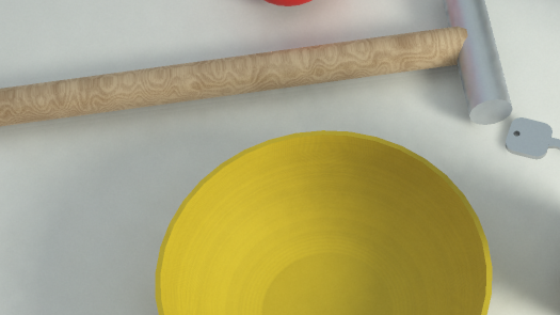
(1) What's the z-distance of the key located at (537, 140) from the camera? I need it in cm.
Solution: 73.7 centimeters.
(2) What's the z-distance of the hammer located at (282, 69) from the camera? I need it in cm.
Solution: 75.9 centimeters.
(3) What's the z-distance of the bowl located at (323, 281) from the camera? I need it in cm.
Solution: 69.6 centimeters.
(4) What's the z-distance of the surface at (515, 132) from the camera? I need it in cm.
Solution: 74.4 centimeters.
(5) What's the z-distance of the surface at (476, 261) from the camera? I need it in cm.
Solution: 65.0 centimeters.
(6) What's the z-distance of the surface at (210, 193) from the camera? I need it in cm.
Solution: 68.7 centimeters.
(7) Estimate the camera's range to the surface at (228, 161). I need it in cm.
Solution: 68.7 centimeters.
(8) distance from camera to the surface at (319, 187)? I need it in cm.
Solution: 70.8 centimeters.
